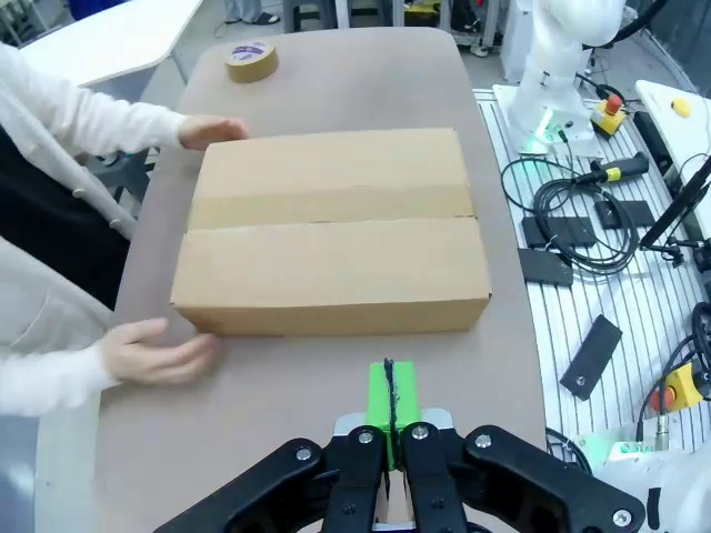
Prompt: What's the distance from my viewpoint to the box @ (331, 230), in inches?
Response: 17.7 in

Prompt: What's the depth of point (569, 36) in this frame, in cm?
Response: 60.4 cm

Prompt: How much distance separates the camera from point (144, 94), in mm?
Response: 2208 mm

